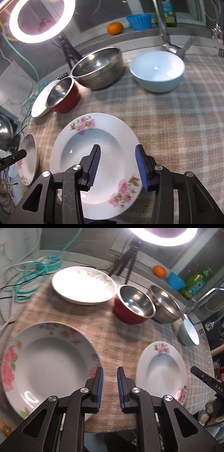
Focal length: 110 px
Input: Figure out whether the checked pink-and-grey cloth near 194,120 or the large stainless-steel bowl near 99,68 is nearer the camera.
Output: The checked pink-and-grey cloth
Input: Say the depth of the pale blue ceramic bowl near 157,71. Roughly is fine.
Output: Approximately 21 cm
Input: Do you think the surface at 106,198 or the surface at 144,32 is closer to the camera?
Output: The surface at 106,198
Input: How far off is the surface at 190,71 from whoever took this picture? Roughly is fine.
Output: Approximately 22 cm
